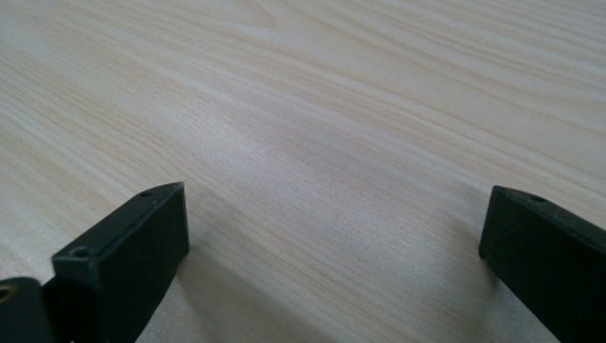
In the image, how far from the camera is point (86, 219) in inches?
4.03

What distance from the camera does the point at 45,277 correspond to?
9.3 cm

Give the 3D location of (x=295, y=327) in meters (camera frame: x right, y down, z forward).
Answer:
(-0.002, 0.044, 0.088)

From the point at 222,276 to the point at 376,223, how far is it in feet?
0.169

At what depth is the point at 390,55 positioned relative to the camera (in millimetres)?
138

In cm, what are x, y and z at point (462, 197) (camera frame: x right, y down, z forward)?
(5.5, 0.9, 10.6)

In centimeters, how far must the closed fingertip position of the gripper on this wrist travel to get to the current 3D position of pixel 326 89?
4.3

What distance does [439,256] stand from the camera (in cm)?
9.7

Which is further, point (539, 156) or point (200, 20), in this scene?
point (200, 20)

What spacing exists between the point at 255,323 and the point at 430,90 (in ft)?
0.358

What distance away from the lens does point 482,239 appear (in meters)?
0.095

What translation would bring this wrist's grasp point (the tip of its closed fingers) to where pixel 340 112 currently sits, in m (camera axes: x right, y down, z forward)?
(0.006, -0.030, 0.011)

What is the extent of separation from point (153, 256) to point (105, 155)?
65 millimetres

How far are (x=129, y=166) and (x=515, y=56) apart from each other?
16.7cm

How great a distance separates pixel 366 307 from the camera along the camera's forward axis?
0.295 feet

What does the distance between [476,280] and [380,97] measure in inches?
2.91

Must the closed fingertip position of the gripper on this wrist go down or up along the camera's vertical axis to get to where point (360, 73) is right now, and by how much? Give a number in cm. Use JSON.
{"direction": "up", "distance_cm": 4.8}

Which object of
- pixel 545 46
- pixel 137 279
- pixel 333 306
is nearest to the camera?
pixel 137 279

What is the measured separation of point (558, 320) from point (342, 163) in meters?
0.071

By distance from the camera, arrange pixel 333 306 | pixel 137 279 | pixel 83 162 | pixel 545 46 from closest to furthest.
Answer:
pixel 137 279, pixel 333 306, pixel 83 162, pixel 545 46

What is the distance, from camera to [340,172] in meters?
0.111

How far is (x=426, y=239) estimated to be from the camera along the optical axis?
9.9cm

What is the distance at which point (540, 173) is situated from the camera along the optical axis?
110mm

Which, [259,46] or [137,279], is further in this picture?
[259,46]

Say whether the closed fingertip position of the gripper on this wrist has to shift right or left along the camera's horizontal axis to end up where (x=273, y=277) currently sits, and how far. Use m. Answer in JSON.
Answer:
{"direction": "left", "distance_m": 0.018}

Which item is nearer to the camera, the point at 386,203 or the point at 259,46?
the point at 386,203

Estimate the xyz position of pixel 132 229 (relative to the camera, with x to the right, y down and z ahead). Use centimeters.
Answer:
(-3.4, 1.2, 6.1)
